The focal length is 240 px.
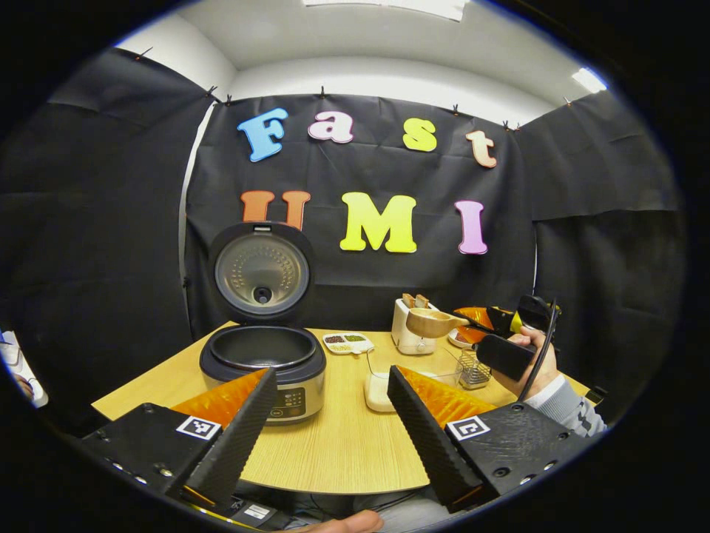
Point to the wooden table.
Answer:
[342,451]

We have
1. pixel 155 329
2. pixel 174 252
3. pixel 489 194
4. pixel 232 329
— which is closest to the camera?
pixel 232 329

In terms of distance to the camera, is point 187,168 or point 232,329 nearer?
point 232,329

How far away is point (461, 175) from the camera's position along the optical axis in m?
0.976

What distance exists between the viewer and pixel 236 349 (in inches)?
15.20

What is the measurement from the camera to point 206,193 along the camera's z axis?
890 mm

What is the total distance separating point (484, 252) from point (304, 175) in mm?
908

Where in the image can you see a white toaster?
[407,334]

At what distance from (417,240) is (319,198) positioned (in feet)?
1.553

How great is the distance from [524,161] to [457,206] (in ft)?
1.858

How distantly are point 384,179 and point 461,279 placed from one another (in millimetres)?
616

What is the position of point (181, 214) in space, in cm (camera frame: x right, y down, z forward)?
(-81.4, -28.6, 87.2)

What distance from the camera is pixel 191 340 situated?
2.910 feet

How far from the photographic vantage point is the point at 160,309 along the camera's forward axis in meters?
0.734

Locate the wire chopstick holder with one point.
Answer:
(474, 370)

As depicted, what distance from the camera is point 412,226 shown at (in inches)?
39.39

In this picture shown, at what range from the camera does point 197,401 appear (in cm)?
7.9

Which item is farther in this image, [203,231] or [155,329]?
[203,231]

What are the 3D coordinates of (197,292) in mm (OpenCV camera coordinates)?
(-723, 136, 905)

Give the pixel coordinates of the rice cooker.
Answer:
(262,363)

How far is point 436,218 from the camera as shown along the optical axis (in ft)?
3.268
